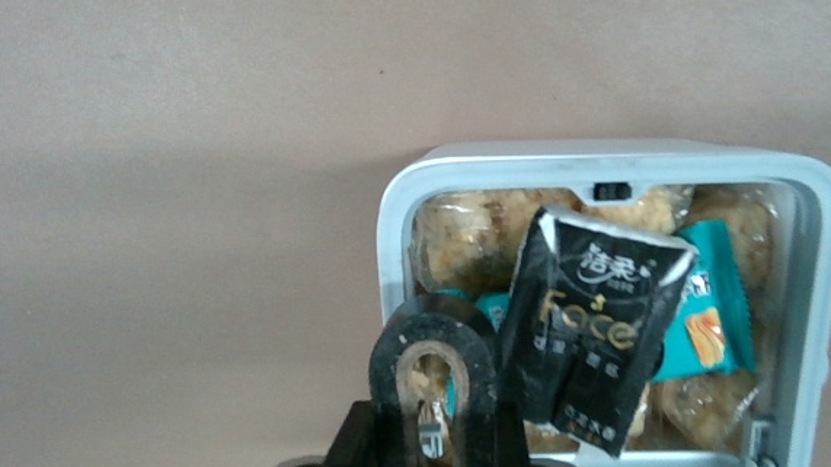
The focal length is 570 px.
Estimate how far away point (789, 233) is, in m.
0.186
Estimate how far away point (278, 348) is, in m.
0.317
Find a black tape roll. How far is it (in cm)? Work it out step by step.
Location: (438, 323)
Endpoints: (379, 412), (494, 409)
Span in the image = sqrt((494 - 379)^2 + (412 - 409)^2) = 115 px
True span ≈ 3.1 cm
Depth = focal length * true span / span in the image = 570 * 3.1 / 115 = 15.4 cm
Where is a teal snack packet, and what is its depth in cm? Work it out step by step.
Location: (709, 338)
Endpoints: (690, 226), (704, 371)
Span in the image = sqrt((704 - 690)^2 + (371 - 226)^2) = 146 px
True span ≈ 5.1 cm
Depth = focal length * true span / span in the image = 570 * 5.1 / 146 = 19.9 cm
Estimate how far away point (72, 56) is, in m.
0.278
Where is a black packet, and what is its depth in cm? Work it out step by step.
Location: (597, 287)
Endpoints: (546, 423), (618, 226)
Span in the image = sqrt((618 - 546)^2 + (423 - 226)^2) = 210 px
True span ≈ 7.3 cm
Depth = focal length * true span / span in the image = 570 * 7.3 / 210 = 19.8 cm
